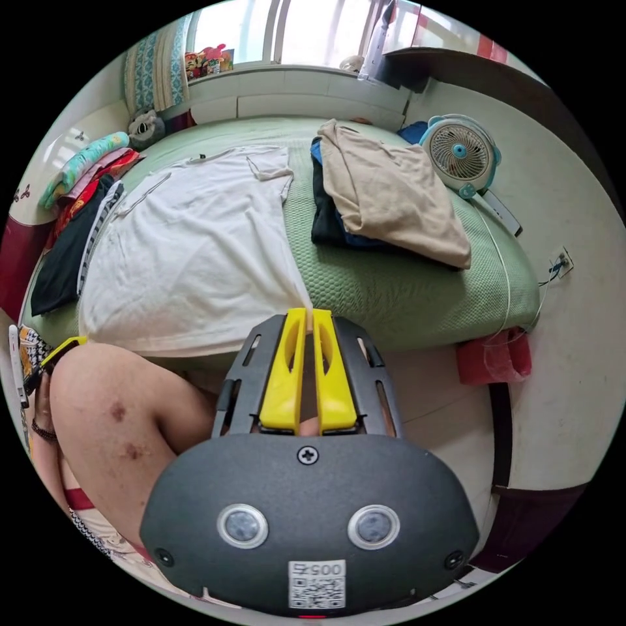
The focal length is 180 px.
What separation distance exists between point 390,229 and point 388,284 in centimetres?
9.1

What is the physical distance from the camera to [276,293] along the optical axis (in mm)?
246

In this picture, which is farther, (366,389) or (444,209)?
(444,209)

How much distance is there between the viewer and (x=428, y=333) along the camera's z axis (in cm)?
30.5

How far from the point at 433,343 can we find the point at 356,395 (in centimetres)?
34.8

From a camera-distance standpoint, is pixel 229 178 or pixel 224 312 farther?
pixel 229 178

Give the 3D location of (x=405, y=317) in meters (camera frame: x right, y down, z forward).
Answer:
(0.151, 0.001, 0.286)

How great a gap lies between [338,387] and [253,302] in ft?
0.682

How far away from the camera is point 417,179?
0.960 feet

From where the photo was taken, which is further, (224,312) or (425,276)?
(425,276)

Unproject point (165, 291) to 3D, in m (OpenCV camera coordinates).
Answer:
(-0.245, -0.042, 0.236)

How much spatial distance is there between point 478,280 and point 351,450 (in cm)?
46.9

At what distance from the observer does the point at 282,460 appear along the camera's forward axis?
0.043 metres

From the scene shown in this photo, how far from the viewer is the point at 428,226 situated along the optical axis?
0.826 ft

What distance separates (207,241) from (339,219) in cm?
22.5

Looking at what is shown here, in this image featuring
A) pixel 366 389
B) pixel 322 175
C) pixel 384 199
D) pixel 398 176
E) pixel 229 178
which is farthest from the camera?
pixel 229 178

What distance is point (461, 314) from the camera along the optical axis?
1.016ft

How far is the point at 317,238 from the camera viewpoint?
26.1cm

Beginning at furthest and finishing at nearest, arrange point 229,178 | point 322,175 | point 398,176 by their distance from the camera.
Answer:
point 229,178 > point 322,175 > point 398,176

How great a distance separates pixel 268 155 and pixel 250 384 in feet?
2.111

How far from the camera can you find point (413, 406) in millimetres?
720

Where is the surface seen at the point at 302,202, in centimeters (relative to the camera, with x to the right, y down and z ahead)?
(-2.9, -23.5, 33.3)

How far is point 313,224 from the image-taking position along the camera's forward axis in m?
0.285
